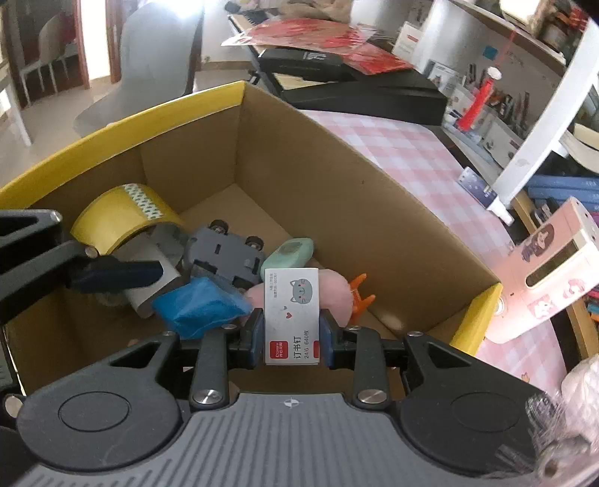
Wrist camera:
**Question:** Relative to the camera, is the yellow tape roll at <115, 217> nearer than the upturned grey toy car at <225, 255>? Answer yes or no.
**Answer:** yes

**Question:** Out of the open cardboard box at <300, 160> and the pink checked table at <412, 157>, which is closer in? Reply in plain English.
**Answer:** The nearer to the camera, of the open cardboard box at <300, 160> and the pink checked table at <412, 157>, is the open cardboard box.

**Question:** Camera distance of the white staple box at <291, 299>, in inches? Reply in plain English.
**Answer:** The depth of the white staple box at <291, 299> is 5.5 inches.

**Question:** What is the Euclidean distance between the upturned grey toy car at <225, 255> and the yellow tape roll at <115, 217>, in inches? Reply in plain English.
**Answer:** The upturned grey toy car at <225, 255> and the yellow tape roll at <115, 217> are 3.1 inches apart.

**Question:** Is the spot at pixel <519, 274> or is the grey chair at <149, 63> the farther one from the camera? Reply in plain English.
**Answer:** Measured from the camera, the farther of the spot at pixel <519, 274> and the grey chair at <149, 63> is the grey chair at <149, 63>.

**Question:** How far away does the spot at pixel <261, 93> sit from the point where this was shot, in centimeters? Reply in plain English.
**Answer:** The distance from the camera to the spot at pixel <261, 93> is 18.9 centimeters.

